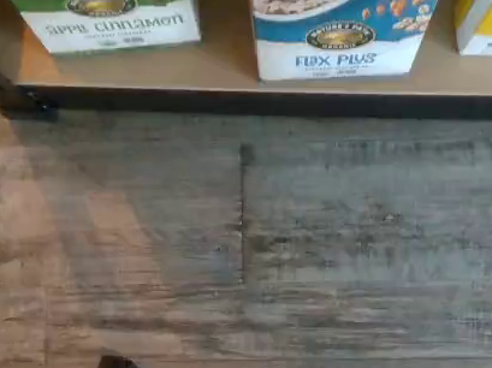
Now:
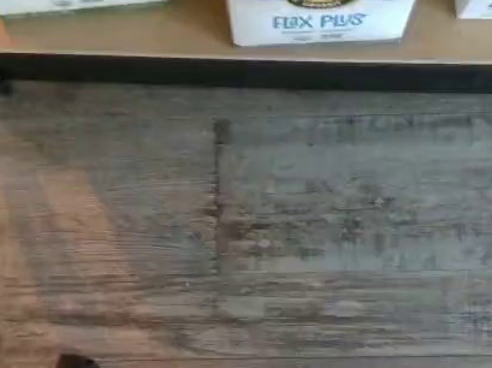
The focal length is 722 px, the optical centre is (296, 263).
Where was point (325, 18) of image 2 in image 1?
[341, 57]
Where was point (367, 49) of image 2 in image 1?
[379, 82]
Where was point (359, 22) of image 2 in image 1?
[371, 60]
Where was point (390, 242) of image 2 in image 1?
[400, 254]
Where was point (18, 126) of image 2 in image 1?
[64, 151]
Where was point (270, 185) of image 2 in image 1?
[290, 203]
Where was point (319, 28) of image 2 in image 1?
[336, 65]
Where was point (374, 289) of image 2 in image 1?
[385, 297]
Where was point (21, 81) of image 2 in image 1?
[68, 110]
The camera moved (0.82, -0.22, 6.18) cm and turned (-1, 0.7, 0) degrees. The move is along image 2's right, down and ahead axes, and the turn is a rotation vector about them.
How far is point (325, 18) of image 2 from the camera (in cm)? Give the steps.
Match in image 1: (341, 57)
Lens distortion: small
Corrected for the turn = (341, 57) rotated by (1, -0.7, 0) degrees = (332, 43)
Shift in y = 43 - 18 = 25 px
Pixels from centre = 43 - 263 = -220 px
Depth = (focal length * move down - pixels from centre * move ahead) / shift = (722 * (-0.22) - (-220) * 6.18) / 25 = (-158.84 - (-1359.6)) / 25 = 1200.76 / 25 = 48.0 cm
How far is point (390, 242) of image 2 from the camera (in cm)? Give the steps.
Match in image 1: (400, 254)
Lens distortion: small
Corrected for the turn = (400, 254) rotated by (1, -0.7, 0) degrees = (391, 241)
Shift in x = 391 - 390 = 1 px, too small to triangulate
Depth ≈ 60.7 cm
